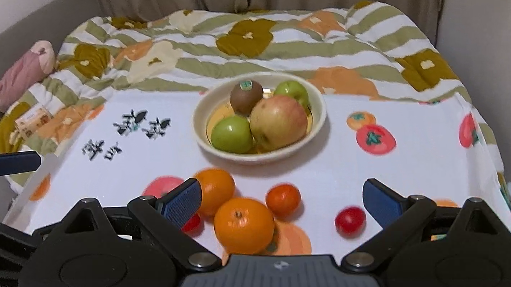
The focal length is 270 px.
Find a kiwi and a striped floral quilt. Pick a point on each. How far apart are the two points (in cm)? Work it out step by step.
Kiwi: pixel (246, 97), depth: about 40.5 cm
Striped floral quilt: pixel (241, 49), depth: about 99.5 cm
Offset in the image plane: about 25.1 cm
Depth offset = 99.5 - 40.5 = 59.0 cm
Straight-line distance = sqrt(offset in the image plane^2 + depth offset^2) = sqrt(25.1^2 + 59.0^2) = 64.1 cm
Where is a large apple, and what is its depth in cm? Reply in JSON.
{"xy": [279, 122], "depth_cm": 30.8}
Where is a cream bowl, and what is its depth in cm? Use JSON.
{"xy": [204, 145], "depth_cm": 33.2}
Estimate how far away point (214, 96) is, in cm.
43.3
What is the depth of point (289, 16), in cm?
125.4
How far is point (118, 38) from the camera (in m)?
1.182
